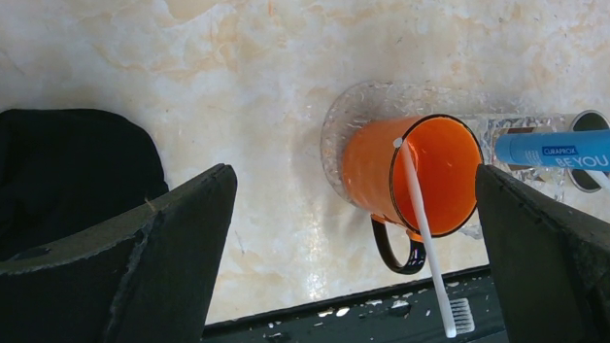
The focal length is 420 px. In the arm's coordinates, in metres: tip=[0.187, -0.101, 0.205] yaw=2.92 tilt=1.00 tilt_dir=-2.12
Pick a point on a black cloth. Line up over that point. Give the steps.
Black cloth: pixel (42, 168)
Where the gripper would land: (239, 158)
Offset right in the picture ~ -0.118 m
Offset up in the picture ~ -0.003 m
Picture right, in the arm's axes = (cos(yaw), sin(yaw)) = (cos(2.92), sin(2.92)) = (-0.976, 0.220)
Picture up, in the arm's axes = (-sin(yaw), cos(yaw)) = (-0.220, -0.976)
Move = offset right * picture right + offset up * picture up = -0.118 * (-0.976, 0.220) + (-0.003) * (-0.220, -0.976) = (0.116, -0.023) m
Target = tip + move = (0.187, -0.101) + (0.116, -0.023) = (0.303, -0.124) m
Length of the move = sqrt(0.116**2 + (-0.023)**2) = 0.118 m
Lined up already (within 0.02 m)? 0.118 >= 0.02, so no
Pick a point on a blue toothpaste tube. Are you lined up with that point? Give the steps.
Blue toothpaste tube: pixel (575, 150)
Where the gripper would land: (239, 158)
Offset right in the picture ~ 0.232 m
Offset up in the picture ~ 0.007 m
Picture right, in the arm's axes = (cos(yaw), sin(yaw)) = (cos(2.92), sin(2.92)) = (-0.976, 0.220)
Picture up, in the arm's axes = (-sin(yaw), cos(yaw)) = (-0.220, -0.976)
Move = offset right * picture right + offset up * picture up = 0.232 * (-0.976, 0.220) + 0.007 * (-0.220, -0.976) = (-0.228, 0.044) m
Target = tip + move = (0.187, -0.101) + (-0.228, 0.044) = (-0.041, -0.057) m
Length of the move = sqrt((-0.228)**2 + 0.044**2) = 0.232 m
Lined up (within 0.02 m)? 0.232 >= 0.02, so no
